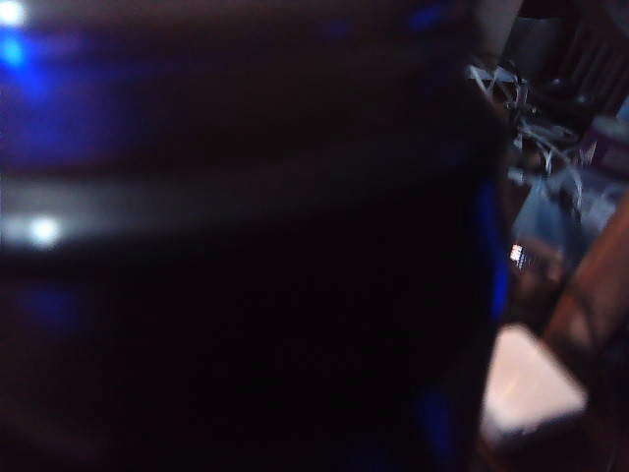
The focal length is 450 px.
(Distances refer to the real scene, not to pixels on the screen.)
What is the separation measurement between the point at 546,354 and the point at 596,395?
1.81 inches

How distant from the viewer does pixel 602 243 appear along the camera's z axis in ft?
1.111

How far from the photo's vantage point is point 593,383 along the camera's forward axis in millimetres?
353

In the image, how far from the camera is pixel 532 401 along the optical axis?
12.22 inches

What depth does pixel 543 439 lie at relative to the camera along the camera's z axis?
0.311m

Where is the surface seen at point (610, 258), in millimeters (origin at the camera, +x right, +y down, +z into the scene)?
(213, 17, 330)

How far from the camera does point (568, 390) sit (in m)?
0.323

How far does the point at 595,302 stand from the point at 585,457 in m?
0.112

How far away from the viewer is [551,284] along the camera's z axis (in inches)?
14.94

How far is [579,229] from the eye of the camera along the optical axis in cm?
43.0

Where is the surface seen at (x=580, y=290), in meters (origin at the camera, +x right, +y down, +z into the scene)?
(0.206, 0.044, 0.356)

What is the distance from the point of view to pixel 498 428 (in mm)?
299

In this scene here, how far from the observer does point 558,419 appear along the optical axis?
0.303m

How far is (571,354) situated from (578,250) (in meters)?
0.117

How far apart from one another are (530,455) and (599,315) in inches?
4.68

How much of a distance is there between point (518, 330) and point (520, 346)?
19 millimetres

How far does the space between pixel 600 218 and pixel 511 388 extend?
0.205 m

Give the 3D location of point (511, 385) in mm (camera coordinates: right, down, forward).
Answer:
(136, 107, 319)
